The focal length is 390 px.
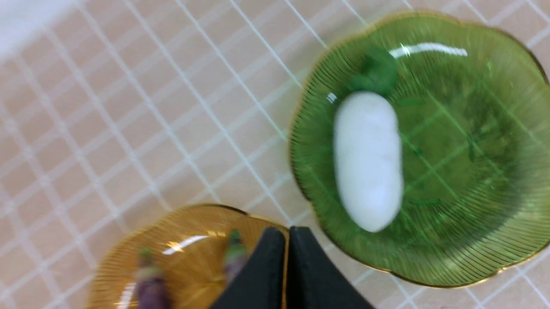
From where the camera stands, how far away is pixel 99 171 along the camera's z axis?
0.40 meters

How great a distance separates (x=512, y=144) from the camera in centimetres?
36.4

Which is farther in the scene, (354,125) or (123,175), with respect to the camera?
(123,175)

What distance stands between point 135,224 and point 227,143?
119 mm

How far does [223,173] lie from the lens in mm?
387

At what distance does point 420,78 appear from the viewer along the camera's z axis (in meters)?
0.39

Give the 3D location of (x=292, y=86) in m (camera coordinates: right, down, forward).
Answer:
(0.016, -0.076, 0.398)

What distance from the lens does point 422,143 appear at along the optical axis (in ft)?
1.23

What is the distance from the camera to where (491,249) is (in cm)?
33.0

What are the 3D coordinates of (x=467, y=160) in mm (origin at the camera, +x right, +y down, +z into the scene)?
(179, 1, 367)

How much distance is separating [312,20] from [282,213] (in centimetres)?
20.5

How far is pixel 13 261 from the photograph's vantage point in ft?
1.28

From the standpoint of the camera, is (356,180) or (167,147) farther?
(167,147)

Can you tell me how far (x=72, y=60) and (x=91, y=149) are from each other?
0.342ft

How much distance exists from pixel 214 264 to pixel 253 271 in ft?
0.94

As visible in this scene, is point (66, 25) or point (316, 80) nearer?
point (316, 80)

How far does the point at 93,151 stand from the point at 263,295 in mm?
375

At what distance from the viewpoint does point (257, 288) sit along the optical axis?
0.266 feet

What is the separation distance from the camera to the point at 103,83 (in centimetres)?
41.6

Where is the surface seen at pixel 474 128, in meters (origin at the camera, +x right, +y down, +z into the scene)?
(0.188, -0.029, 0.372)
